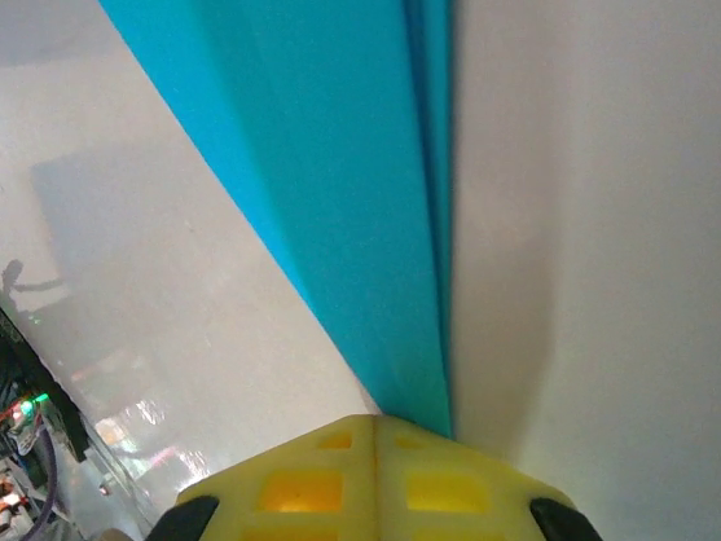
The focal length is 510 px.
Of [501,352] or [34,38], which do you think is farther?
[34,38]

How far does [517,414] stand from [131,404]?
205 millimetres

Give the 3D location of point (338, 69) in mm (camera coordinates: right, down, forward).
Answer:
(-3, -27, 67)

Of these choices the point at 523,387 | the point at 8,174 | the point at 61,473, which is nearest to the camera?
the point at 523,387

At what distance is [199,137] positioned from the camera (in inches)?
3.78

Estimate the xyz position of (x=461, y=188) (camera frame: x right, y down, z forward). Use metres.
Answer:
(0.012, -0.010, 0.062)

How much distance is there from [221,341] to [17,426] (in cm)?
37.6

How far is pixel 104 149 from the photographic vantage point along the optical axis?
13.2cm

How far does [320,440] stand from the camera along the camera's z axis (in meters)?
0.081

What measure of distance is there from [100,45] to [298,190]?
2.58 inches

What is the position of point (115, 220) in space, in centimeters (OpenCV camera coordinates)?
(-7.1, -1.5, 14.8)

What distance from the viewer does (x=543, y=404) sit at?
0.220 ft

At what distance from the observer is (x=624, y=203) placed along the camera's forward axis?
0.050 m

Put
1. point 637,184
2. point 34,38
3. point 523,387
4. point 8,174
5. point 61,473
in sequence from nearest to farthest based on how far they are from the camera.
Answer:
point 637,184, point 523,387, point 34,38, point 8,174, point 61,473

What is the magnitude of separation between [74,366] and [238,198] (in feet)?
0.819

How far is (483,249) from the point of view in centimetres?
6.4

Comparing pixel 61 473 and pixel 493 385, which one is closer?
pixel 493 385

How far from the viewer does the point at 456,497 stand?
0.240ft

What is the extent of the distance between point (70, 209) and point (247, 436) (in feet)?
0.327

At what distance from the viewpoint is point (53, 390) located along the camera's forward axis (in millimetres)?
360

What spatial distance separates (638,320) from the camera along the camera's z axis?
0.176ft

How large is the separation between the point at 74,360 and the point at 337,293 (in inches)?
9.84
